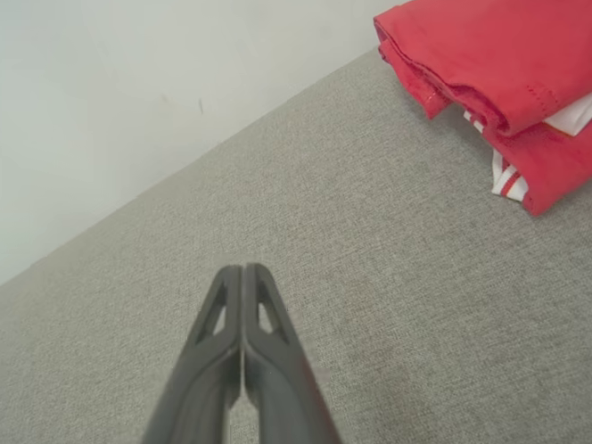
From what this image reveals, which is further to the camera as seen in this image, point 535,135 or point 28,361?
point 28,361

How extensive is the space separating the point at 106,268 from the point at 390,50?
26.8 cm

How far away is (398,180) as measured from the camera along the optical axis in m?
0.248

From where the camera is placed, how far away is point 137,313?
282 mm

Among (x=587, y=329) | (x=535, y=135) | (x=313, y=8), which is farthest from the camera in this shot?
(x=313, y=8)

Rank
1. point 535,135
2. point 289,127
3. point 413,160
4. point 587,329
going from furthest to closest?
point 289,127 > point 413,160 > point 535,135 > point 587,329

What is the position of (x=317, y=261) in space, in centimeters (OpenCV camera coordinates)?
(1.1, 2.1, 23.4)

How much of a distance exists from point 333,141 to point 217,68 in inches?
12.18

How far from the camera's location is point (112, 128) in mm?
586

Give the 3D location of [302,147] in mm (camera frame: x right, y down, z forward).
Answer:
(4, -54, 329)

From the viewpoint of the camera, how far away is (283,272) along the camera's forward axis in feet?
0.789

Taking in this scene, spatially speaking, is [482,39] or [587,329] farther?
[482,39]

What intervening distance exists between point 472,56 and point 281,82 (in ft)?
1.297

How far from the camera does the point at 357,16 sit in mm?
548

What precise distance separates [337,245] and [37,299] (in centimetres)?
31.1

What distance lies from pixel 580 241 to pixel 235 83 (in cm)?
47.6

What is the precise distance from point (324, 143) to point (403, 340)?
17.4cm

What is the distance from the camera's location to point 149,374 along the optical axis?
0.772 feet

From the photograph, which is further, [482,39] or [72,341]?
[72,341]

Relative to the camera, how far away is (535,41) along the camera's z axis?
0.639ft

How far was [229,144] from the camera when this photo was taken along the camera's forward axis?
429 millimetres

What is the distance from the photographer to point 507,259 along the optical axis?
185mm

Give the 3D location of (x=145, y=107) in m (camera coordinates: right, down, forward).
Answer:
(-0.198, -0.150, 0.577)
